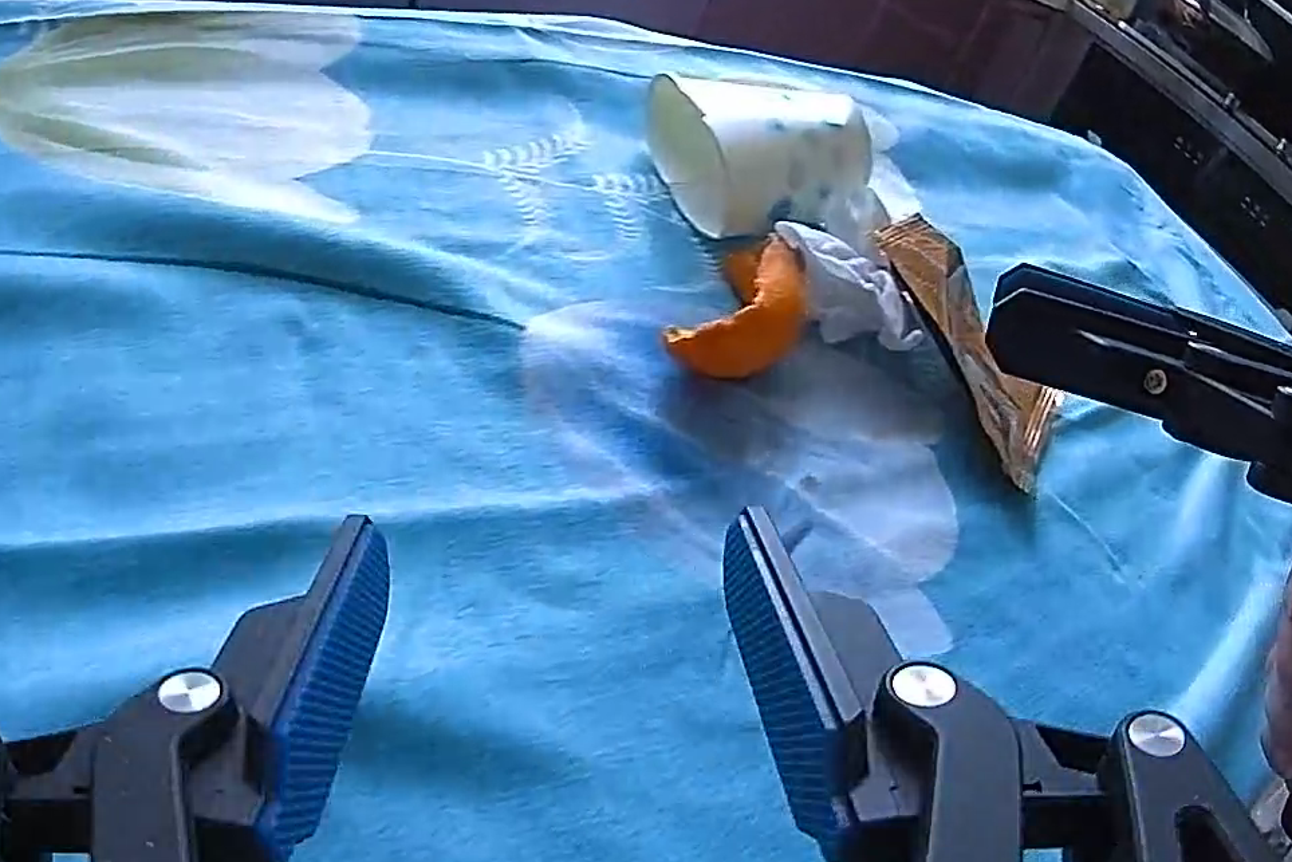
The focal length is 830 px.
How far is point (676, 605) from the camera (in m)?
0.182
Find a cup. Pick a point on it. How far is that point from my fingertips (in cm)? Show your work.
Where the fingertips would meet: at (553, 536), depth: about 13.1 cm
Cup: at (743, 157), depth: about 28.7 cm
Ahead = object depth - fingertip depth = 28.7 - 13.1 = 15.6 cm
Right of the fingertips: about 6.8 cm
Down from the fingertips: about -9.3 cm
Total distance = sqrt(ahead^2 + right^2 + down^2) = sqrt(15.6^2 + 6.8^2 + (-9.3)^2) = 19.4 cm
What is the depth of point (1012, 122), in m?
0.533
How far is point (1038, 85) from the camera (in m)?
1.401
